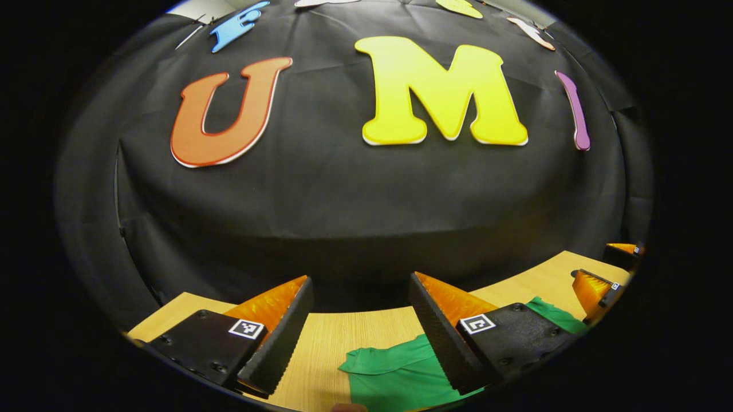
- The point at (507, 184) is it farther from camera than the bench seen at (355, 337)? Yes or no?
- yes
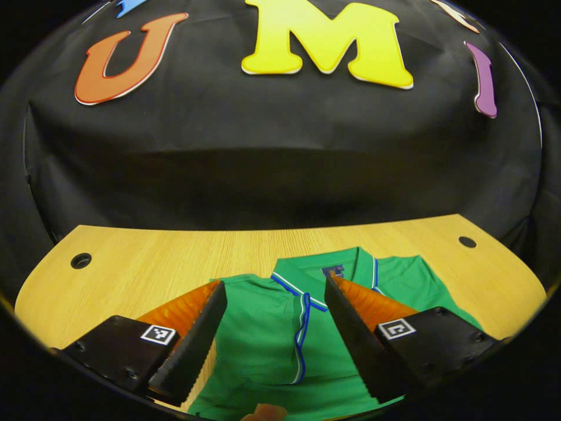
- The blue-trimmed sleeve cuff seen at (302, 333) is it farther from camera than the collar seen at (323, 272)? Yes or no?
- no
